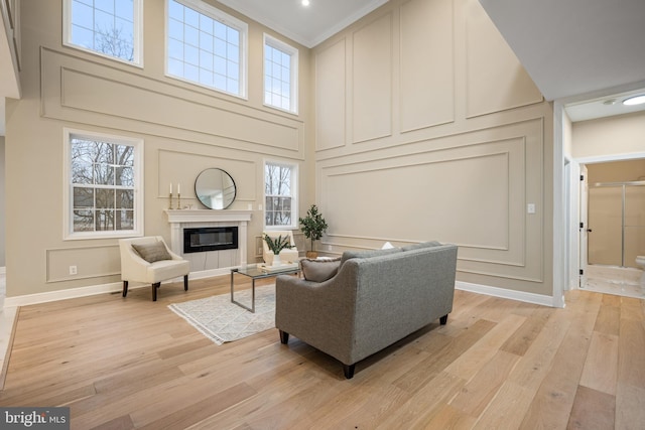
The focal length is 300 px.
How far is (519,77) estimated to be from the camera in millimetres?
3898

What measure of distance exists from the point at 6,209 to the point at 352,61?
584cm

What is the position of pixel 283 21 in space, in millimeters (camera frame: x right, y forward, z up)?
(-787, 6039, 3925)

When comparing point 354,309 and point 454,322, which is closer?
point 354,309

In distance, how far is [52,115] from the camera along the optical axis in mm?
3799

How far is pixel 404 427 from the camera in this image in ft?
5.21

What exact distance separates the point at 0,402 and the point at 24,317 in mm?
1943

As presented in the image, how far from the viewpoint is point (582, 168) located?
454 centimetres

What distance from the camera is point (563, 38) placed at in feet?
7.93

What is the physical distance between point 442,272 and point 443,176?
7.47 ft

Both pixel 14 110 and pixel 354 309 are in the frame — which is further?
pixel 14 110

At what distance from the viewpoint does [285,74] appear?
6621 mm

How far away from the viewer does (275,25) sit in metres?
6.12

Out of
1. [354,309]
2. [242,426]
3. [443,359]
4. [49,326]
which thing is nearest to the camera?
[242,426]

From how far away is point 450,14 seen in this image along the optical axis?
4.54 meters

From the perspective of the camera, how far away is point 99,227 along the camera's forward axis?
425 cm

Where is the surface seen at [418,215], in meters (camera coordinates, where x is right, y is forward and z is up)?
(1.61, 4.96, 0.00)

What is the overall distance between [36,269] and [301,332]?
3.67 m

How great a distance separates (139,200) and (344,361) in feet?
13.1

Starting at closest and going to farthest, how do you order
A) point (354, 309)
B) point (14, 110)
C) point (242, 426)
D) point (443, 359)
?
1. point (242, 426)
2. point (354, 309)
3. point (443, 359)
4. point (14, 110)

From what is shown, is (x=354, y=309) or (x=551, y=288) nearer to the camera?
(x=354, y=309)

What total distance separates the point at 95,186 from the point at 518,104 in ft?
19.4

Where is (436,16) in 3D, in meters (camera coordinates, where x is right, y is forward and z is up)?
(1.81, 4.70, 3.13)
